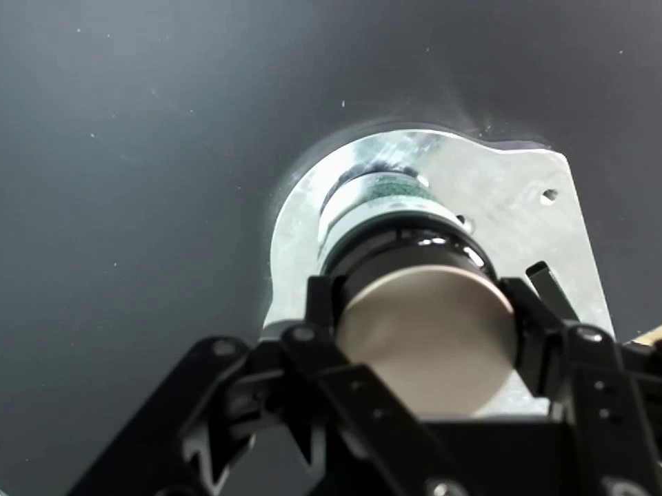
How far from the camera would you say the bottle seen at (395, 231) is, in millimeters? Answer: 169 millimeters.
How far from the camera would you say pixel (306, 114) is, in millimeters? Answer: 257 millimeters.
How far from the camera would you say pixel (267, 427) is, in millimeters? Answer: 118 millimeters.
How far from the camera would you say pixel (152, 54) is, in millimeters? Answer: 248 millimeters.
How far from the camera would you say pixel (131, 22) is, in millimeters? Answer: 244 millimeters.
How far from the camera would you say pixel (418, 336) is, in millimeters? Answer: 147 millimeters.
